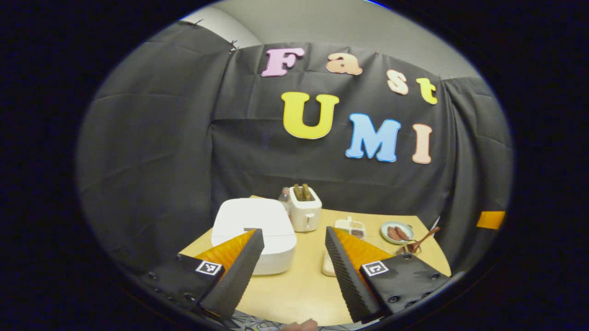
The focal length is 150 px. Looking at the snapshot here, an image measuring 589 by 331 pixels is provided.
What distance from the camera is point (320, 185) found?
3.086 ft

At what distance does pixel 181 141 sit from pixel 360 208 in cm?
127.5

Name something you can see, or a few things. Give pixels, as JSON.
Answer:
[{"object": "rice cooker", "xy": [260, 214]}]

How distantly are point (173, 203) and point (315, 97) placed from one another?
116.2 centimetres

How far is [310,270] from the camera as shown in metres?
0.407

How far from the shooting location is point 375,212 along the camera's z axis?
88.6 cm

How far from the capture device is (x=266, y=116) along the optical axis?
88.9 cm

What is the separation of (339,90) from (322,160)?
1.739 ft

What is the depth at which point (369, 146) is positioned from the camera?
32.58 inches

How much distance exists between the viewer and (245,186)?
1.003 meters

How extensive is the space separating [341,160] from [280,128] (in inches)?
17.33

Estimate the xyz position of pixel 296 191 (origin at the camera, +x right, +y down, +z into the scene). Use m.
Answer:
(0.006, 0.133, 0.721)

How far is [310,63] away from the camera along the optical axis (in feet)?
2.535

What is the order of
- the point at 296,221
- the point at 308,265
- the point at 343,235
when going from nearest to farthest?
the point at 343,235, the point at 308,265, the point at 296,221

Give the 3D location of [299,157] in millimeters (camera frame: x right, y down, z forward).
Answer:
(27, -79, 922)

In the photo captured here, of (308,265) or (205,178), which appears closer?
(308,265)

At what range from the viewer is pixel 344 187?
917mm

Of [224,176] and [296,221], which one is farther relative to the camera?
[224,176]
